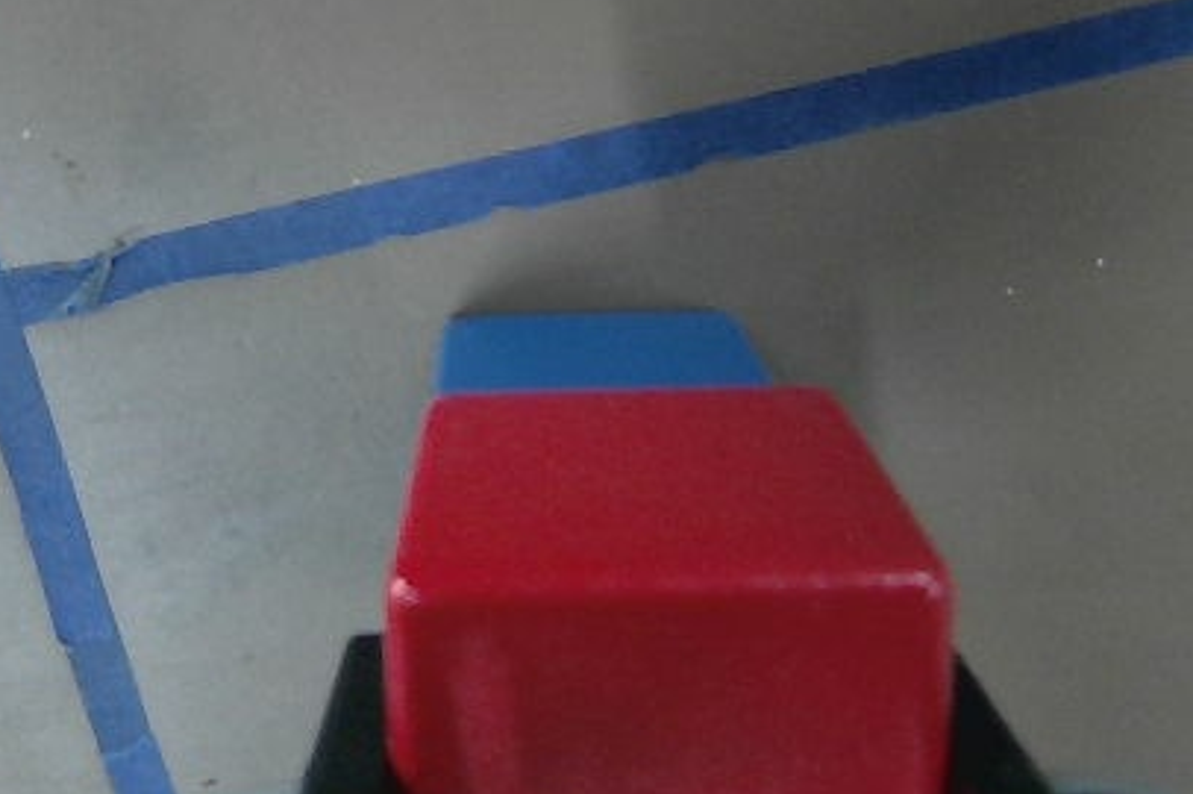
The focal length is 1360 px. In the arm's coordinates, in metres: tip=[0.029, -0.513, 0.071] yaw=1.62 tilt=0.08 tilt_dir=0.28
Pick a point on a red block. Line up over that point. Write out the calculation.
Red block: at (674, 669)
Where the gripper would land: (607, 479)
Gap right in the picture: about -0.001 m
Gap up in the picture: about 0.027 m (as if seen from straight overhead; perspective puts the point's pixel below the landing spot)
Picture right, in the arm's axes = (cos(yaw), sin(yaw)) = (cos(1.62), sin(1.62)) = (-0.049, 0.999)
Picture up, in the arm's axes = (-sin(yaw), cos(yaw)) = (-0.999, -0.049)
Move = gap right * picture right + gap up * picture up = -0.001 * (-0.049, 0.999) + 0.027 * (-0.999, -0.049) = (-0.027, -0.002) m
New position = tip + move = (0.029, -0.513) + (-0.027, -0.002) = (0.002, -0.515) m
Length of the move = sqrt((-0.027)^2 + (-0.002)^2) = 0.027 m
Lined up before the move (within 0.02 m)? 0.027 >= 0.02, so no
